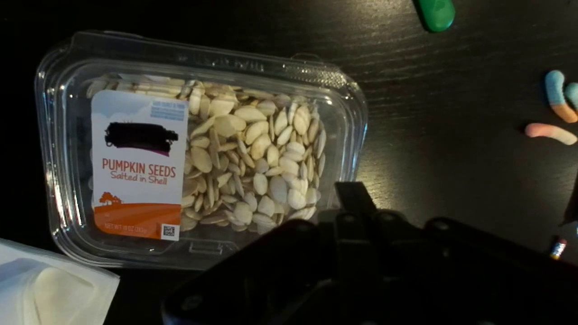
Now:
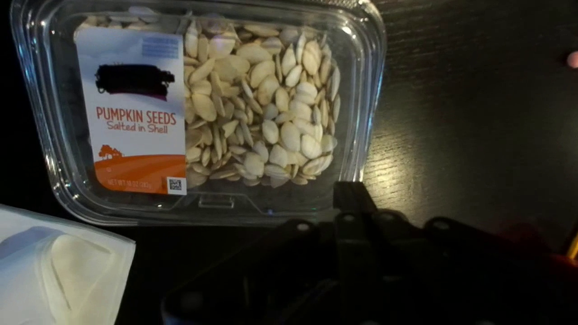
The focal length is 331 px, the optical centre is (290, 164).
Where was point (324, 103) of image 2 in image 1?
[311, 159]
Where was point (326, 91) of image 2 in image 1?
[313, 149]
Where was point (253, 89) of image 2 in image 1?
[247, 145]
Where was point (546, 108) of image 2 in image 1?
[507, 169]
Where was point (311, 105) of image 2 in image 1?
[299, 162]
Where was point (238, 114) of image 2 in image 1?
[232, 167]
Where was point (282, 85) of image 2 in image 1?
[274, 143]
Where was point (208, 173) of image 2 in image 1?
[199, 218]
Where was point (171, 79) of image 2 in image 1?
[175, 138]
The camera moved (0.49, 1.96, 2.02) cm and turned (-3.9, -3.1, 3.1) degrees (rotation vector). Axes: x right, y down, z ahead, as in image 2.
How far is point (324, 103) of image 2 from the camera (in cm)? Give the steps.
In image 1: (311, 159)
Lens distortion: small
Without the rotation = (311, 159) rotated by (3.9, 3.1, -3.1) degrees = (328, 135)
Disparity in y = 135 − 103 = 32 px
Pixels from centre = 135 − 164 = -29 px
Depth = (focal length × move down − pixels from centre × move ahead) / disparity = (331 × 1.96 − (-29) × 2.02) / 32 = (648.76 − (-58.58)) / 32 = 707.34 / 32 = 22.1 cm
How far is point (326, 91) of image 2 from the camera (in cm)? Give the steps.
In image 1: (313, 149)
Lens distortion: small
Without the rotation = (313, 149) rotated by (3.9, 3.1, -3.1) degrees = (330, 124)
Disparity in y = 124 − 91 = 33 px
Pixels from centre = 124 − 164 = -40 px
Depth = (focal length × move down − pixels from centre × move ahead) / disparity = (331 × 1.96 − (-40) × 2.02) / 33 = (648.76 − (-80.8)) / 33 = 729.56 / 33 = 22.1 cm
